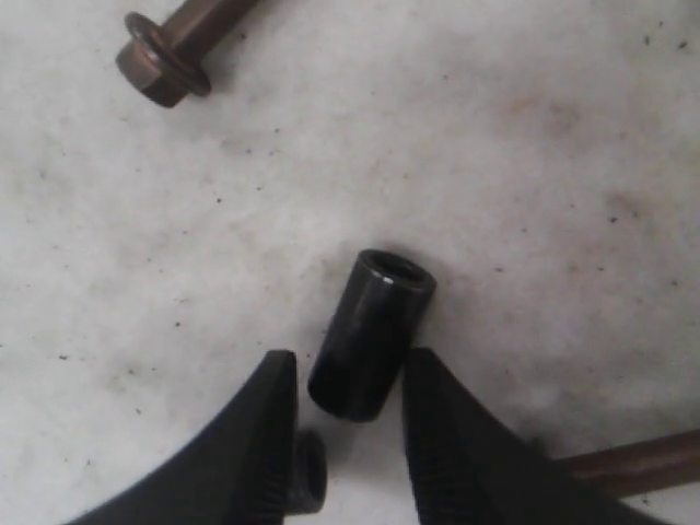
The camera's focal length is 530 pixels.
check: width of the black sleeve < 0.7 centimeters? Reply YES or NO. NO
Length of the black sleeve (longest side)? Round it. Somewhere around 4 centimeters.
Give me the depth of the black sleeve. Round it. 11 centimeters, roughly.
